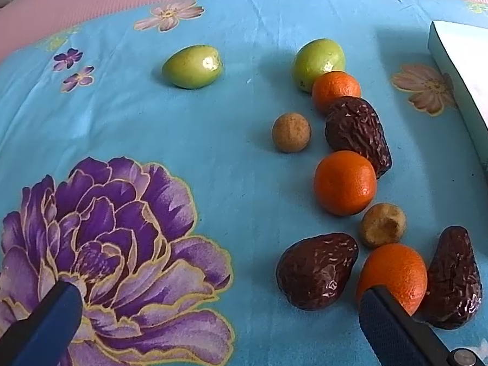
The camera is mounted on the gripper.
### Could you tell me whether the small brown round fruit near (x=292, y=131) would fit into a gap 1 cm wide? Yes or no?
No

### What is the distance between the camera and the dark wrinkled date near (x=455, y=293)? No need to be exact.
Looks like 12 cm.

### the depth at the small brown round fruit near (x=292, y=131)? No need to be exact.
About 20 cm.

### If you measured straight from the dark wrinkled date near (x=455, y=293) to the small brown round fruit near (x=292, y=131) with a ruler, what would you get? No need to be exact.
Somewhere around 13 cm.

